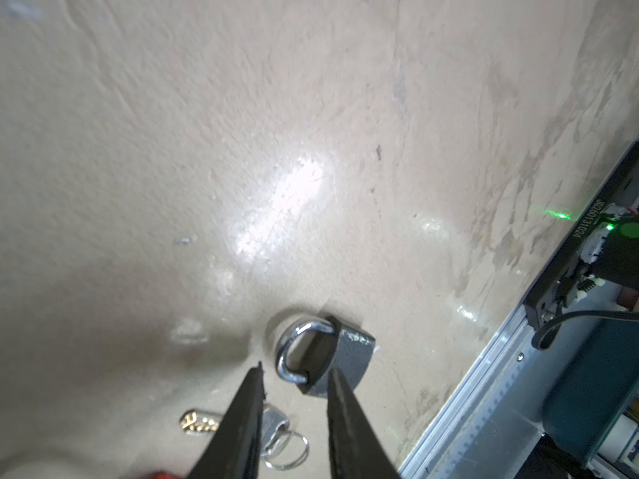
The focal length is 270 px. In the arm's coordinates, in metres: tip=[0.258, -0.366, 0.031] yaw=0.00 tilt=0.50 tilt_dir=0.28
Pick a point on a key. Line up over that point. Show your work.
Key: at (275, 422)
Going straight down, the gripper lands at: (276, 355)
Gap right in the picture ≈ 0.000 m
Gap up in the picture ≈ -0.038 m
Picture right, in the arm's axes = (cos(yaw), sin(yaw)) = (cos(0.00), sin(0.00)) = (1.000, 0.000)
Picture up, in the arm's axes = (-sin(yaw), cos(yaw)) = (0.000, 1.000)
Move = gap right * picture right + gap up * picture up = 0.000 * (1.000, 0.000) + (-0.038) * (0.000, 1.000) = (0.000, -0.038) m
Target = tip + move = (0.258, -0.366) + (0.000, -0.038) = (0.258, -0.404) m
Distance to move = sqrt(0.000^2 + (-0.038)^2) = 0.038 m
Lined up already (within 0.02 m)? 0.038 >= 0.02, so no
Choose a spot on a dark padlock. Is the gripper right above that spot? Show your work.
Dark padlock: at (347, 356)
Going straight down, the gripper lands at: (276, 355)
Gap right in the picture ≈ 0.029 m
Gap up in the picture ≈ -0.006 m
Picture right, in the arm's axes = (cos(yaw), sin(yaw)) = (cos(0.00), sin(0.00)) = (1.000, 0.000)
Picture up, in the arm's axes = (-sin(yaw), cos(yaw)) = (0.000, 1.000)
Move = gap right * picture right + gap up * picture up = 0.029 * (1.000, 0.000) + (-0.006) * (0.000, 1.000) = (0.029, -0.006) m
Target = tip + move = (0.258, -0.366) + (0.029, -0.006) = (0.287, -0.372) m
Distance to move = sqrt(0.029^2 + (-0.006)^2) = 0.030 m
Lined up (within 0.02 m)? 0.030 >= 0.02, so no
